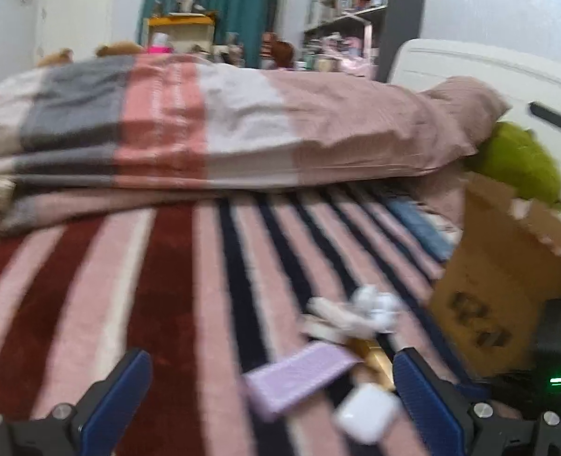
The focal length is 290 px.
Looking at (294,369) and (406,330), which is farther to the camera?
(406,330)

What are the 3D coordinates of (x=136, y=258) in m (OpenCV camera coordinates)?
(-0.185, 0.035, 0.334)

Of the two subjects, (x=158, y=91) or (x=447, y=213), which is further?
(x=447, y=213)

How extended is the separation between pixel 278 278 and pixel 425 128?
513mm

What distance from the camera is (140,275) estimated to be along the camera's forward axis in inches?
12.06

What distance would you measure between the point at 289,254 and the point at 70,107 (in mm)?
482

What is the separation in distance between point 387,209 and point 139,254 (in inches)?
19.24

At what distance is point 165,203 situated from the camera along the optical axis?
0.474 meters

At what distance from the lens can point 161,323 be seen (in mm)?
253

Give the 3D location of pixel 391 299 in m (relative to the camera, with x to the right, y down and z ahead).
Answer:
(0.132, 0.082, 0.314)

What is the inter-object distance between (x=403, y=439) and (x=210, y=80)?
662mm

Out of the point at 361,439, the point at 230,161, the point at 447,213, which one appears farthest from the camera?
the point at 447,213

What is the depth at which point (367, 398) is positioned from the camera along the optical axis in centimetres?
19.8

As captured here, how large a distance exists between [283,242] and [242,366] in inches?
8.74

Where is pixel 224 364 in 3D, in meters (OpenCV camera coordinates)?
(-0.049, 0.118, 0.226)

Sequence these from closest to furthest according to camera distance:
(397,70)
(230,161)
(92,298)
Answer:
(92,298) < (230,161) < (397,70)

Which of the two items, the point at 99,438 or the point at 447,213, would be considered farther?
the point at 447,213

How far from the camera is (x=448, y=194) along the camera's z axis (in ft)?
1.961

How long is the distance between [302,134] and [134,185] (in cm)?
31.2

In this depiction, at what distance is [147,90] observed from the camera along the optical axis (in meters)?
0.487

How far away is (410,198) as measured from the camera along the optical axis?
668 mm

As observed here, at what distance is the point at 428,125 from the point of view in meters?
0.580

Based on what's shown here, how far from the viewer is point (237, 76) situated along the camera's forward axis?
576 mm
